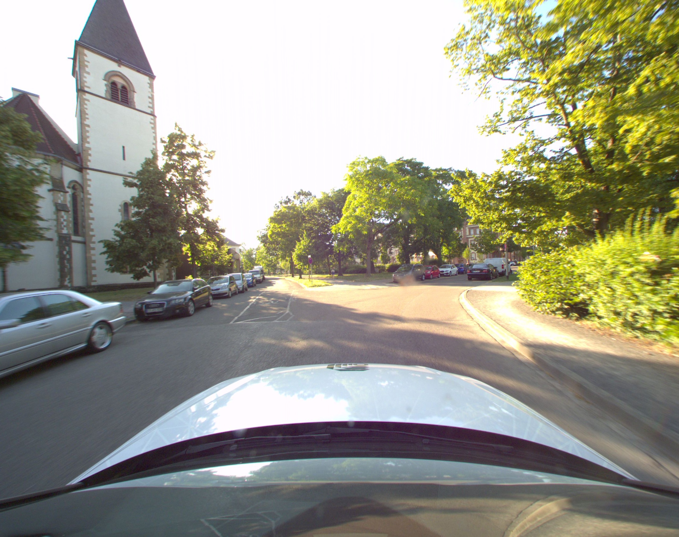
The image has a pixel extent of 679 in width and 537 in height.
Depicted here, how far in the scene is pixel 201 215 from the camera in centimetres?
2623

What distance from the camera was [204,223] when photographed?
2399 cm

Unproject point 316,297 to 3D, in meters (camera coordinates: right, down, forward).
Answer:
(-1.48, 1.60, 13.33)

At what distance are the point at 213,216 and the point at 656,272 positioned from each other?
94.1ft

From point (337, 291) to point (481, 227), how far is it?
10.7 m

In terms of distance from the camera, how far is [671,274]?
3.56 metres

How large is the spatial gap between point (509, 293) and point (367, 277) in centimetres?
1972

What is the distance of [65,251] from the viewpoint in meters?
22.4

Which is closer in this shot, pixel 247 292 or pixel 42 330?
pixel 42 330

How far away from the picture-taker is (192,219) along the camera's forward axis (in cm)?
2352

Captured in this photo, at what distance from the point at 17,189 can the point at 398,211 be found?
2292 cm

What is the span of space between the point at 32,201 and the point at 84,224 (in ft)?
76.4

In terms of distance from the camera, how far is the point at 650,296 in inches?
146

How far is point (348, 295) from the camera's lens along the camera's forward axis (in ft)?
44.4

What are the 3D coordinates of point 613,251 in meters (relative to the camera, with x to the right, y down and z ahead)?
(5.16, -0.29, 4.87)

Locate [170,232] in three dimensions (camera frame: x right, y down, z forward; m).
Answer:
(-12.29, -2.40, 17.93)

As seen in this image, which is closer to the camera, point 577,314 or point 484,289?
point 577,314

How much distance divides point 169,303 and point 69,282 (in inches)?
888

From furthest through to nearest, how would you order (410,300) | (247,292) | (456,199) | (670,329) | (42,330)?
(247,292) → (410,300) → (456,199) → (42,330) → (670,329)

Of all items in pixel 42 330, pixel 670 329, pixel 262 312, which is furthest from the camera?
pixel 262 312

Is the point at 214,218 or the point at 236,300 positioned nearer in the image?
the point at 236,300

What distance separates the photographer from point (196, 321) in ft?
27.4

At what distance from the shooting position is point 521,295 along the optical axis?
7928 millimetres
